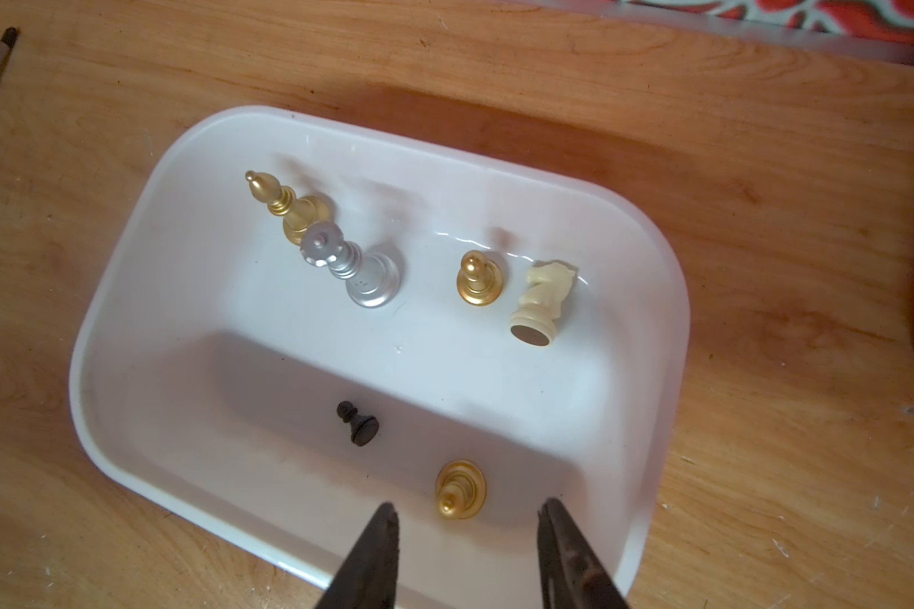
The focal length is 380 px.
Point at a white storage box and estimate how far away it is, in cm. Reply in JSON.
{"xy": [116, 303], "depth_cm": 17.9}
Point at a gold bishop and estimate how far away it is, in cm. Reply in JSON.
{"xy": [286, 203], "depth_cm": 20.6}
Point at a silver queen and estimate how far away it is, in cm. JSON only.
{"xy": [352, 265], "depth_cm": 18.0}
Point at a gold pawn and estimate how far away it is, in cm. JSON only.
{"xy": [478, 281], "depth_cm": 20.1}
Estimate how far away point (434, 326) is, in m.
0.22
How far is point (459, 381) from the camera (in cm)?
20.8
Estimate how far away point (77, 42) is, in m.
0.31
